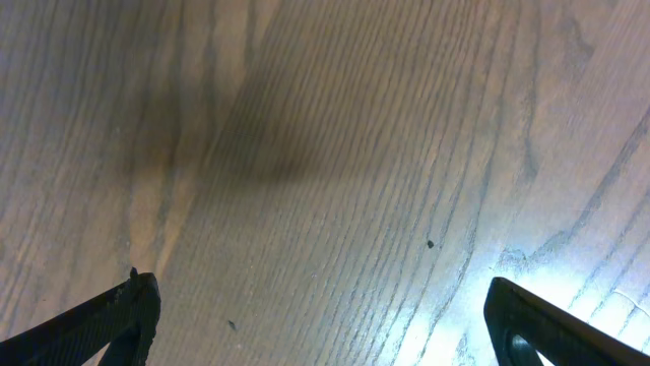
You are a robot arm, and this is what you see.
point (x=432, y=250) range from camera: 19.3 centimeters
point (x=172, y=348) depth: 20.2 centimeters
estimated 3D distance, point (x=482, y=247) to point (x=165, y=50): 22.4 centimeters
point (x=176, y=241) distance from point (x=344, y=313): 11.1 centimeters
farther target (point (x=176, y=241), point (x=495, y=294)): point (x=176, y=241)
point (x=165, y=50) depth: 20.0 centimeters
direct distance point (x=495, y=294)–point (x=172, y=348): 19.3 centimeters
